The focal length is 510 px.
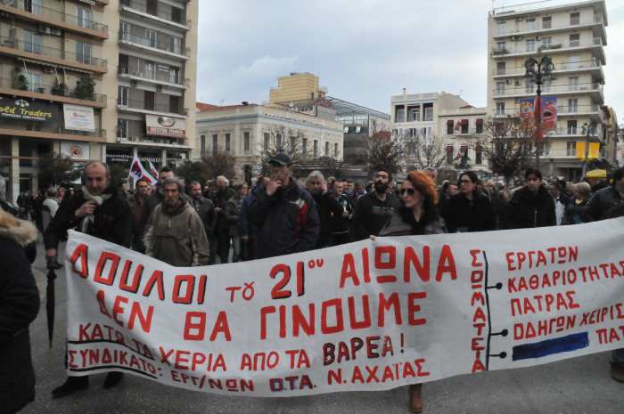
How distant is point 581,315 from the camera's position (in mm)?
3994

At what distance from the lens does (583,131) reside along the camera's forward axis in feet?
175

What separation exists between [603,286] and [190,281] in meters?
3.22

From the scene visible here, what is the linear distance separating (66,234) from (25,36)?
3839 centimetres

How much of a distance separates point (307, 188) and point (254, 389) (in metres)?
4.53

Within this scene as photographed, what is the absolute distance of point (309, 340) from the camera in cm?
345

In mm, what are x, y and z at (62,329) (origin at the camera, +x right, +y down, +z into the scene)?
(-2628, 1298, 5426)

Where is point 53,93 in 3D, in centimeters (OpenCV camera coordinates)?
(-1850, -818, 3688)

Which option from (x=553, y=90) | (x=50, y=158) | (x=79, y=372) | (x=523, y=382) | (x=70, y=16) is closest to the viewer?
(x=79, y=372)

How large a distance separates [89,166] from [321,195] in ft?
13.2

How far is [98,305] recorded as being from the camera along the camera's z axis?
11.5 feet

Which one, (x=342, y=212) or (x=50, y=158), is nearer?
(x=342, y=212)

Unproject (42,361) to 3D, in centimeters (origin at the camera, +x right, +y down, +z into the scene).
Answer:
(-236, 135, 451)

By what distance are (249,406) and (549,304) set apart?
2377 mm

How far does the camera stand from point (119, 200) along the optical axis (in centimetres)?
416

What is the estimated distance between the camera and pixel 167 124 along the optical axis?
4441 cm

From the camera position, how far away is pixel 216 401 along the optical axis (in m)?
3.73

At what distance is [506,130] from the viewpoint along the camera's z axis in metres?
36.0

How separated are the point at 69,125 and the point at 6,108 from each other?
422cm

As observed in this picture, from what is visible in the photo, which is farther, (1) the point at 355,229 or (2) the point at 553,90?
(2) the point at 553,90

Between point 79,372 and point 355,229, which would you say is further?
point 355,229

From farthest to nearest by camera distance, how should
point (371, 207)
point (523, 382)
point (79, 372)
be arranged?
point (371, 207), point (523, 382), point (79, 372)

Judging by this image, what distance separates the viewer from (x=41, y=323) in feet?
18.4
